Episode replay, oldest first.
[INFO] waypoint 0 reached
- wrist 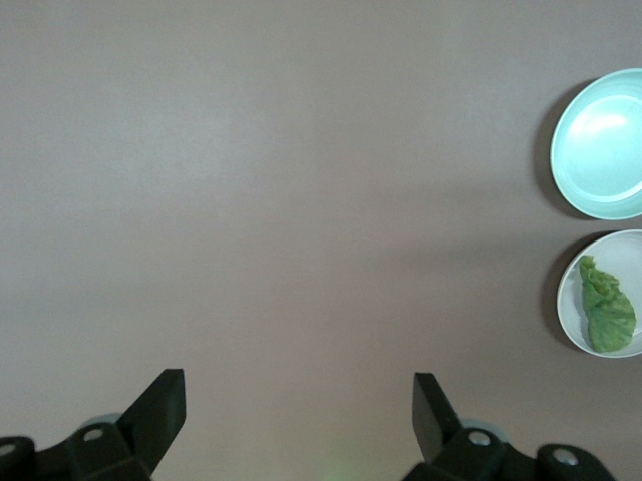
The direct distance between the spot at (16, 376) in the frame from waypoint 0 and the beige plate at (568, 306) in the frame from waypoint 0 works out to 87.4 centimeters.
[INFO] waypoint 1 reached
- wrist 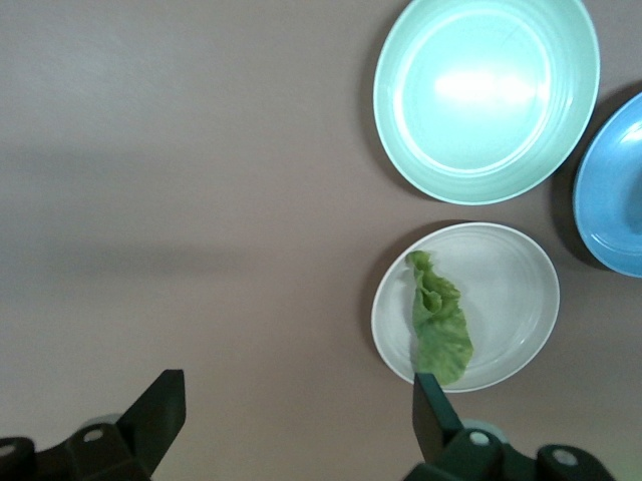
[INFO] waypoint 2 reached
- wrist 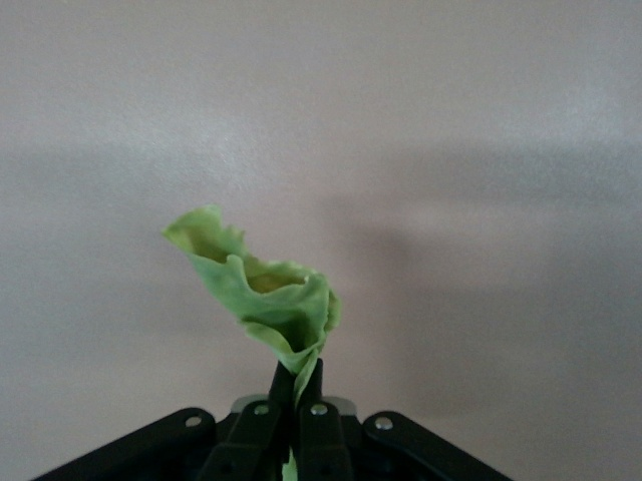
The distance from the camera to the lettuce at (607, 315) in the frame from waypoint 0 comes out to 56.8 centimeters.
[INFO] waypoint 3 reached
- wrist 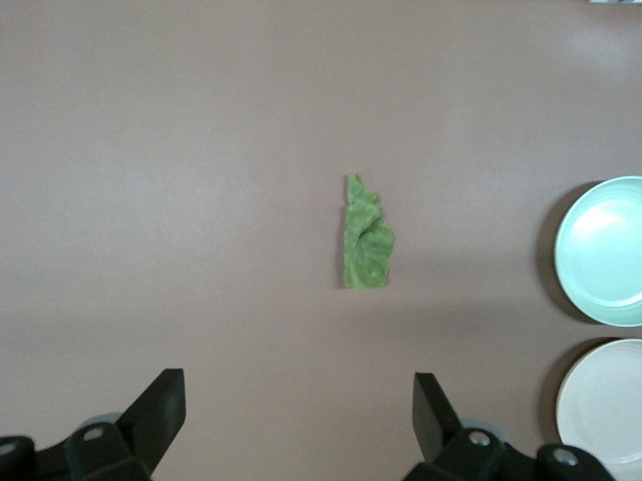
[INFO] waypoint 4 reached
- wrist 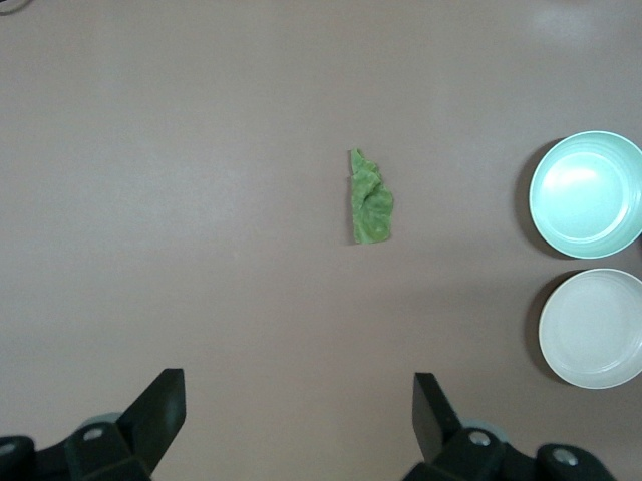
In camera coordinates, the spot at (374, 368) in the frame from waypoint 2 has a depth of 25.7 centimeters.
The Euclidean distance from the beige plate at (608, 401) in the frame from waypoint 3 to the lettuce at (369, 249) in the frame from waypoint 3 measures 39.5 centimeters.
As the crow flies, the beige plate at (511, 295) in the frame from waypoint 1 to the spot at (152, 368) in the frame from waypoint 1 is 41.0 centimeters.
